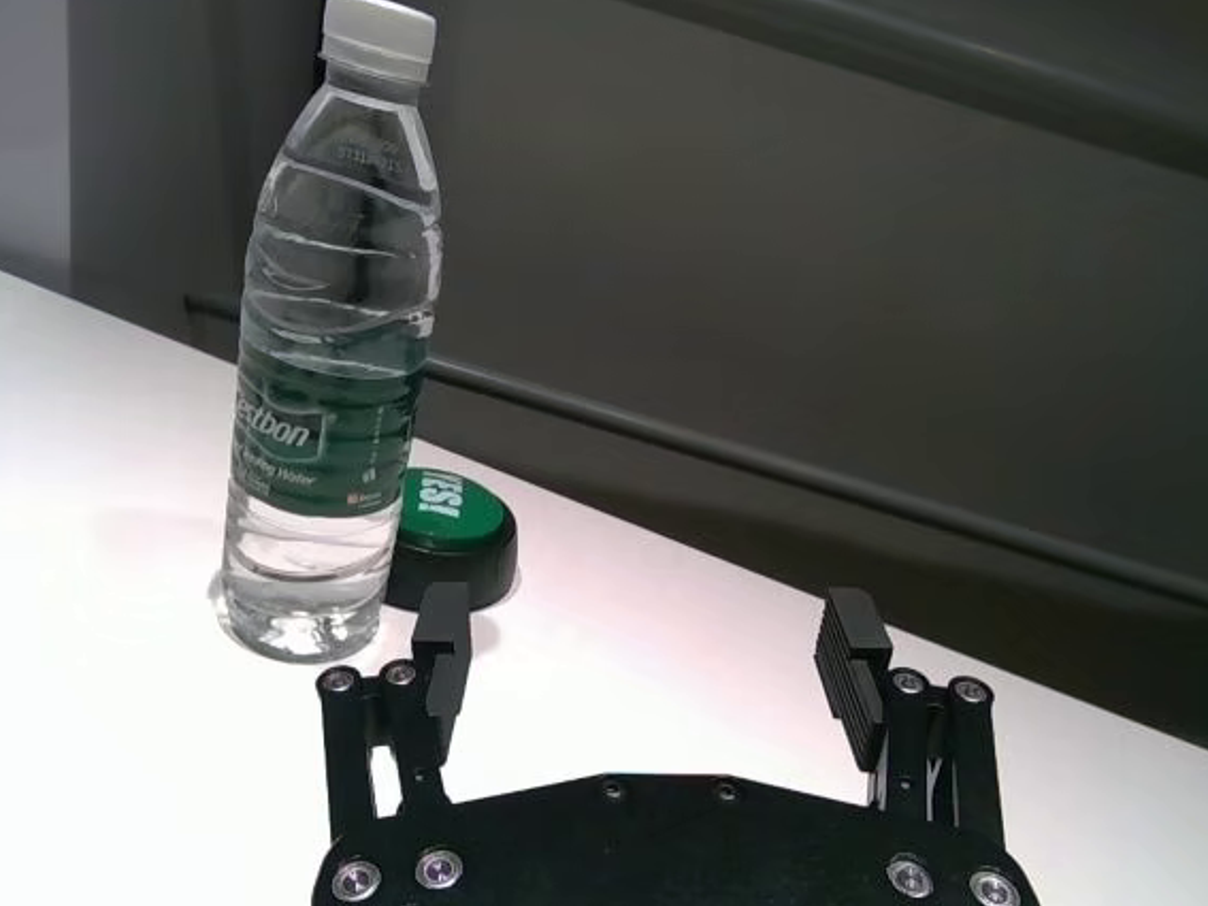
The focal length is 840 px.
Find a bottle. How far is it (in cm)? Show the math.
Location: (341, 263)
Endpoints: (241, 312), (428, 344)
Size in pixels = sqrt((428 - 241)**2 + (344 - 312)**2) = 190 px
Physical size ~ 5.9 cm
Depth = focal length * physical size / size in pixels = 840 * 5.9 / 190 = 26.1 cm
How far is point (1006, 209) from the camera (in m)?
0.83
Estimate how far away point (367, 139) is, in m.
0.24
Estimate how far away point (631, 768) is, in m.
0.32
